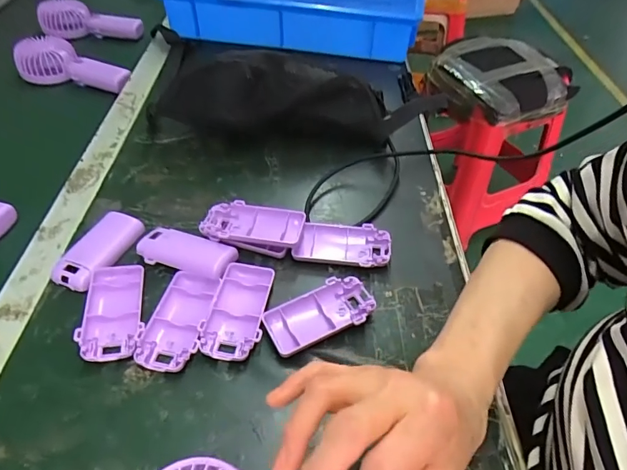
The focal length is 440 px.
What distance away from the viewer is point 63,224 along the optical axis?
0.470 meters

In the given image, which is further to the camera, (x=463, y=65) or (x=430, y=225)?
(x=463, y=65)

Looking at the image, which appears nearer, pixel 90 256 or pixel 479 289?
pixel 479 289

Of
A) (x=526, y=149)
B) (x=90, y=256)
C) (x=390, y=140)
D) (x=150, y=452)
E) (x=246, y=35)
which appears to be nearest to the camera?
(x=150, y=452)

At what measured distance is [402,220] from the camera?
46.8cm

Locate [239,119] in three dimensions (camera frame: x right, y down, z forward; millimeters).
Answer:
(-88, -137, 525)

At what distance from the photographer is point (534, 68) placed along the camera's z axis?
1175 mm

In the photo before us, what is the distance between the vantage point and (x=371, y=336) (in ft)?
1.243

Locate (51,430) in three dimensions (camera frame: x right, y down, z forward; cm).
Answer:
(-19.1, 14.3, 32.2)

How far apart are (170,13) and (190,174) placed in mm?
428

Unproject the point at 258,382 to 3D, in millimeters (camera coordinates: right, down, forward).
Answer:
(-44, 116, 348)

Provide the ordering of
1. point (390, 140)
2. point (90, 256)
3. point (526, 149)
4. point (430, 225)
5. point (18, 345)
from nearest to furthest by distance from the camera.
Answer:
1. point (18, 345)
2. point (90, 256)
3. point (430, 225)
4. point (390, 140)
5. point (526, 149)

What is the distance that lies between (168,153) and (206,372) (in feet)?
1.039

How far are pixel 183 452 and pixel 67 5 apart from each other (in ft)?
2.994

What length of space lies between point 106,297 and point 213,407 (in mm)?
145

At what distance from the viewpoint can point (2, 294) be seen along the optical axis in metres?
0.404

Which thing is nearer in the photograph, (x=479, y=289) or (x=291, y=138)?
(x=479, y=289)

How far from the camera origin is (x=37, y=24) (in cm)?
80.5

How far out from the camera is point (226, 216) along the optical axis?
455mm

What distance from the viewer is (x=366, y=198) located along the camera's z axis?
0.510 meters

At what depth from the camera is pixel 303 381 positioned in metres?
0.246

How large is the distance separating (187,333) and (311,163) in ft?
0.890

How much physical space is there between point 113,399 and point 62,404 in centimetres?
3.8
